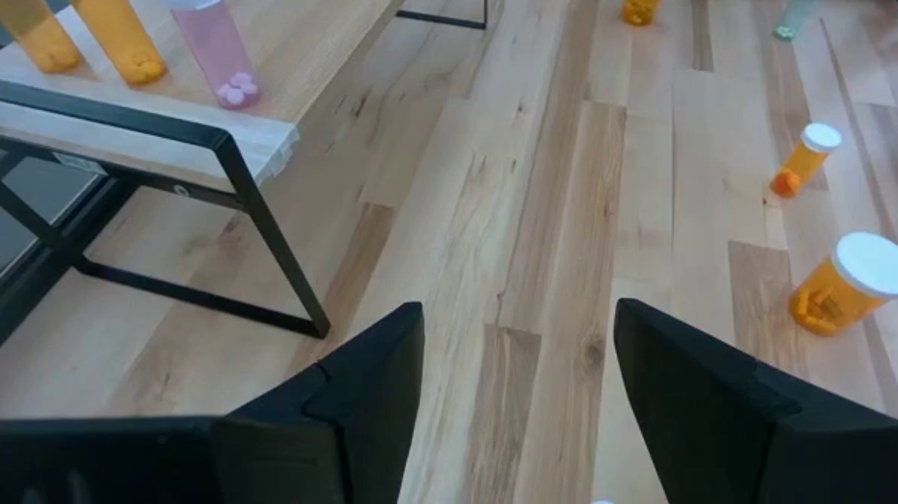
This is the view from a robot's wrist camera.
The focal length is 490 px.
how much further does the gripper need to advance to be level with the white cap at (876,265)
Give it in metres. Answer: Looks like 0.177 metres.
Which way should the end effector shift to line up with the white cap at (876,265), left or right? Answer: Should be right.
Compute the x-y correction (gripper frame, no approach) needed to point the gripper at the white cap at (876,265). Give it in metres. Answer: It's 0.236 metres to the right and 0.061 metres down in the gripper's frame.
